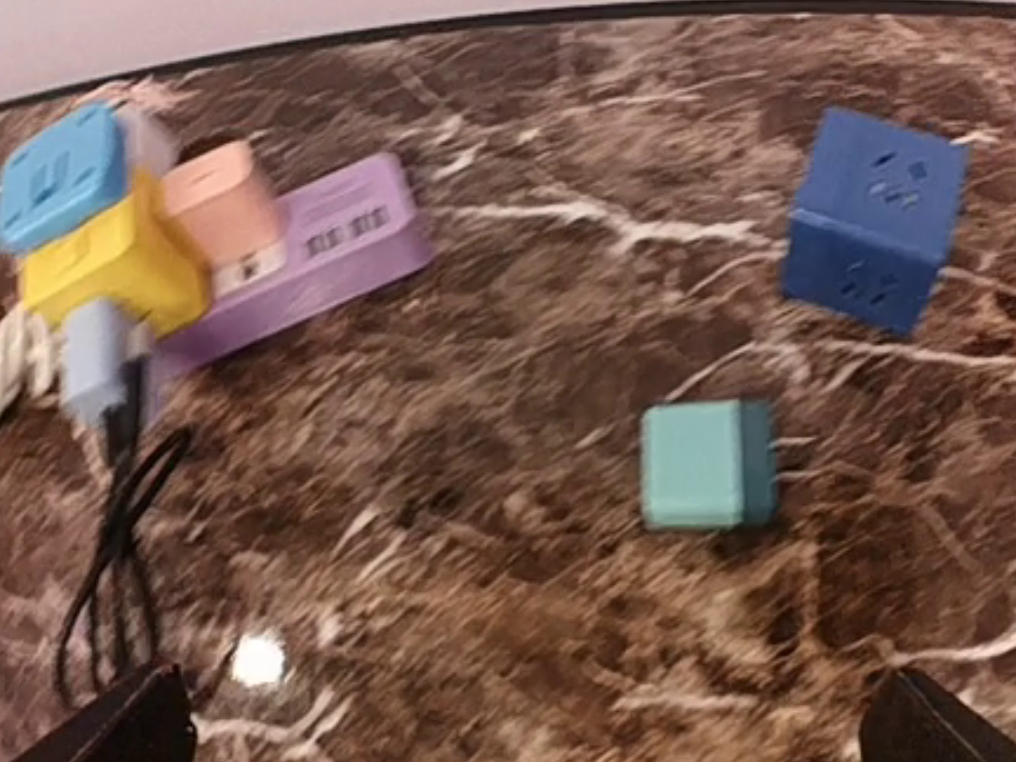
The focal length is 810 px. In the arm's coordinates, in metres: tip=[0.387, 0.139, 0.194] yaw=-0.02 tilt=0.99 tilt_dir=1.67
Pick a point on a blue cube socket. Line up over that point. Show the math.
Blue cube socket: pixel (878, 217)
Going straight down, the gripper lands at: (627, 740)
Offset right in the image ≈ 0.102 m
Offset up in the image ≈ 0.163 m
Image right, in the arm's axes = (cos(yaw), sin(yaw)) = (cos(-0.02), sin(-0.02)) = (1.000, -0.020)
Image up, in the arm's axes = (-sin(yaw), cos(yaw)) = (0.020, 1.000)
Move = offset right * image right + offset up * image up = 0.102 * (1.000, -0.020) + 0.163 * (0.020, 1.000) = (0.105, 0.161) m
New position = tip + move = (0.387, 0.139) + (0.105, 0.161) = (0.492, 0.300) m
Length of the move = sqrt(0.105^2 + 0.161^2) = 0.192 m
Lined up already (within 0.02 m)? 0.192 >= 0.02, so no
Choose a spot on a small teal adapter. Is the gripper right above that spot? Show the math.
Small teal adapter: pixel (704, 464)
Going straight down, the gripper lands at: (627, 740)
Offset right in the image ≈ 0.031 m
Offset up in the image ≈ 0.092 m
Image right, in the arm's axes = (cos(yaw), sin(yaw)) = (cos(-0.02), sin(-0.02)) = (1.000, -0.020)
Image up, in the arm's axes = (-sin(yaw), cos(yaw)) = (0.020, 1.000)
Move = offset right * image right + offset up * image up = 0.031 * (1.000, -0.020) + 0.092 * (0.020, 1.000) = (0.033, 0.091) m
New position = tip + move = (0.387, 0.139) + (0.033, 0.091) = (0.420, 0.230) m
Length of the move = sqrt(0.033^2 + 0.091^2) = 0.097 m
Lined up (within 0.02 m)? 0.097 >= 0.02, so no
